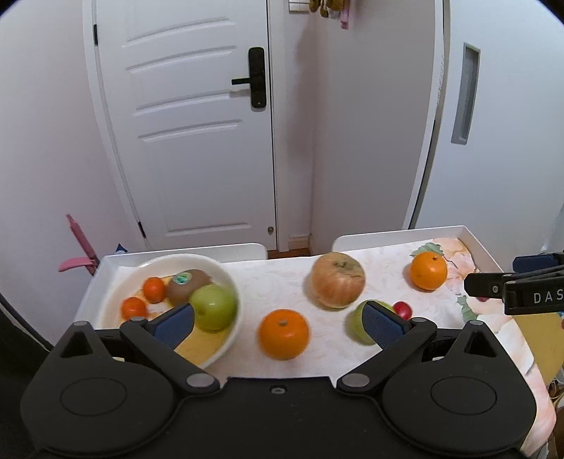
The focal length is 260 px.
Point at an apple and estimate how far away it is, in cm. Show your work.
Pixel: (214, 303)
Opposite edges: (208, 284), (220, 329)
Apparent span = √((220 - 208)² + (329 - 284)²) = 47 px
True span ≈ 5.5 cm
Depth = focal length · true span / apparent span = 260 · 5.5 / 47 = 30.4 cm
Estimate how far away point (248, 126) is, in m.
1.090
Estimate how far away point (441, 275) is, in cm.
33.1
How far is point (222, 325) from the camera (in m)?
0.295
